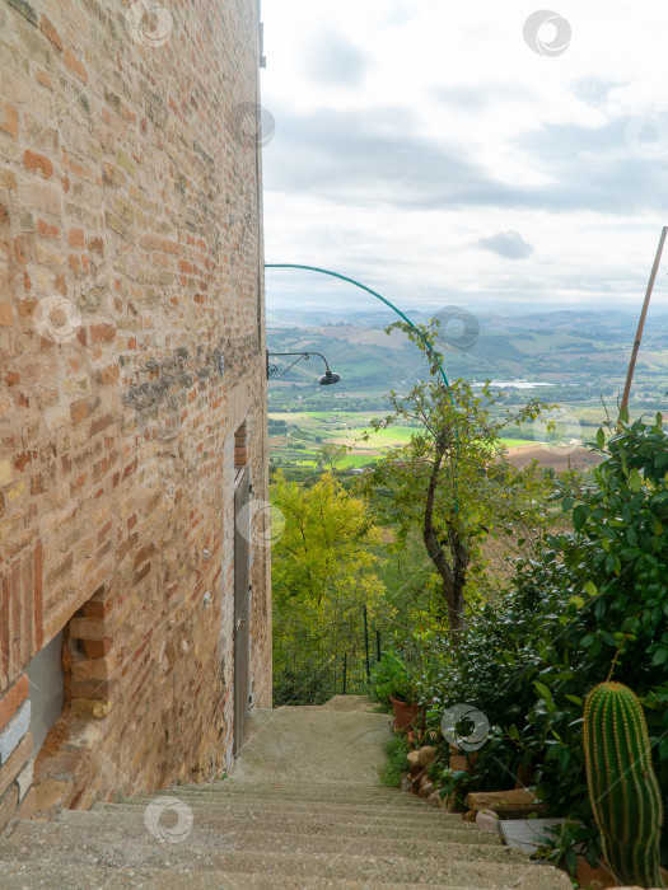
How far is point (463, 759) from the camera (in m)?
3.59
